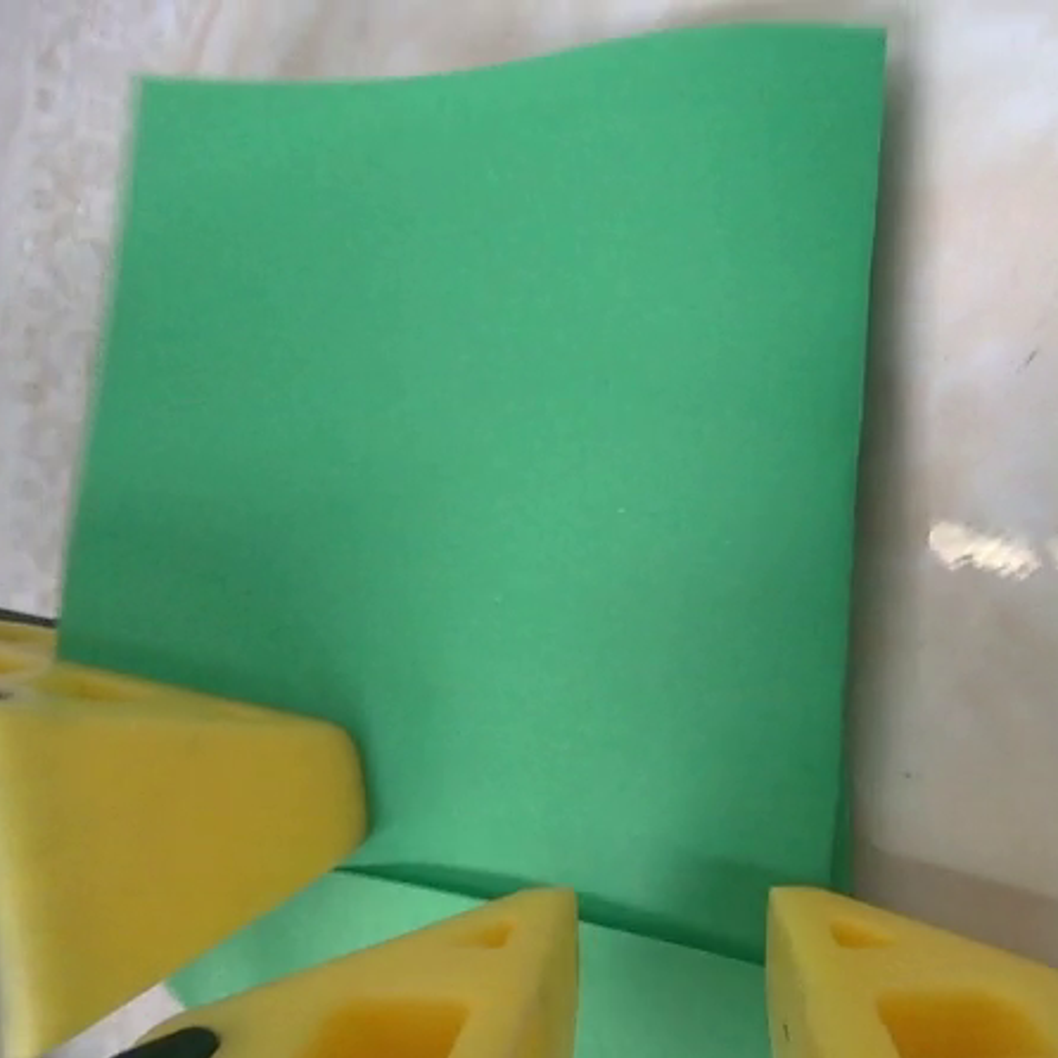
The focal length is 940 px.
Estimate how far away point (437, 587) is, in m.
0.119
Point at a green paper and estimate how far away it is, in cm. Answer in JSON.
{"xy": [475, 425], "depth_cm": 11.8}
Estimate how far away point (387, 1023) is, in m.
0.071
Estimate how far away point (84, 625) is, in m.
0.139
